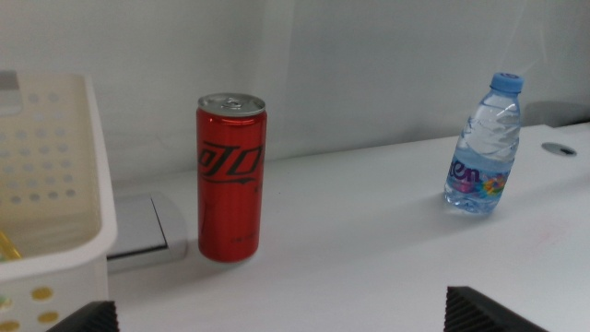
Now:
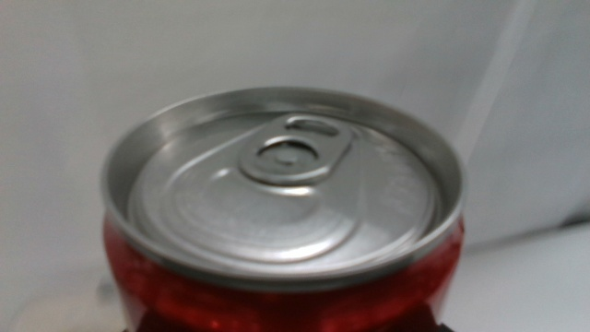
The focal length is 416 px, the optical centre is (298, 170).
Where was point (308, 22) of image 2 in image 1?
out of view
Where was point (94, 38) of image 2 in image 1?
out of view
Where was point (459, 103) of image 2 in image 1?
out of view
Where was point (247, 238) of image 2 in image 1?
out of view
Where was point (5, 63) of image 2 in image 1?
out of view
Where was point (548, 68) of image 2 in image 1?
out of view
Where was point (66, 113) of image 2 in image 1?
out of view
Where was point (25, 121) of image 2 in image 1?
out of view
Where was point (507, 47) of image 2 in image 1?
out of view
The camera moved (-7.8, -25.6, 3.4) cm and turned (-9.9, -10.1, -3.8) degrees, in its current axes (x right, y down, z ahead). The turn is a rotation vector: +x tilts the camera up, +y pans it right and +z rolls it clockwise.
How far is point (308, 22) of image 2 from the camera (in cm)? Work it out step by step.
In image 1: out of view, so can't triangulate
Estimated depth ≈ 22.7 cm
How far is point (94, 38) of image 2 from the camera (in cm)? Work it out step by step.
In image 1: out of view, so can't triangulate
Estimated depth ≈ 20.3 cm
